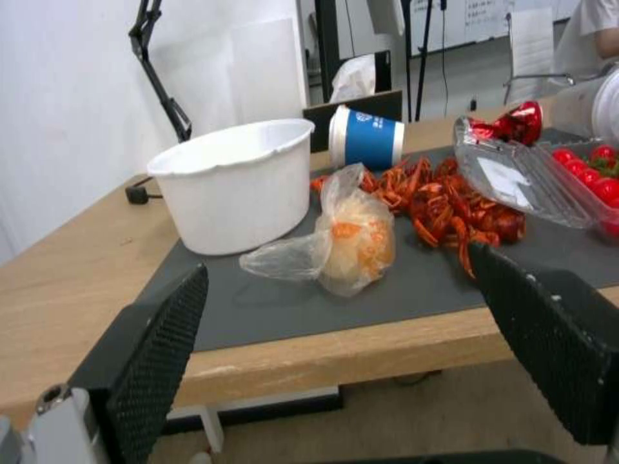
* **the surface at (x=89, y=241) depth value:** 54 cm
* **the surface at (x=14, y=212) depth value:** 92 cm
* **the surface at (x=477, y=99) depth value:** 271 cm
* **the surface at (x=296, y=258) depth value:** 29 cm
* **the surface at (x=31, y=104) depth value:** 83 cm
